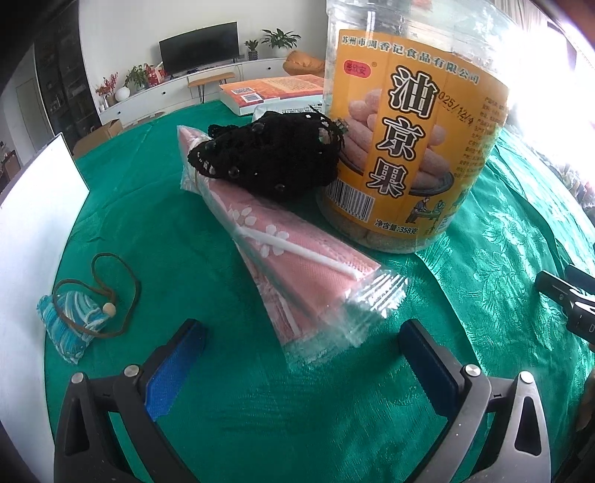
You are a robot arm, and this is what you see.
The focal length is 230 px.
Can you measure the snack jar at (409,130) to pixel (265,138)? ~2.4 inches
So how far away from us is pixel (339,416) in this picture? ~3.3 inches
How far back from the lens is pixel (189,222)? ~6.0 inches
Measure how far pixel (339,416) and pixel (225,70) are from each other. ~108.8 inches
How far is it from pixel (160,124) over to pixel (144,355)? ~15.5 inches
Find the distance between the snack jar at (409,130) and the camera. ~3.0 inches
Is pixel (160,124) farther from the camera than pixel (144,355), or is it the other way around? pixel (160,124)
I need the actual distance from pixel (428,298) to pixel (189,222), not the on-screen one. ~6.6 inches
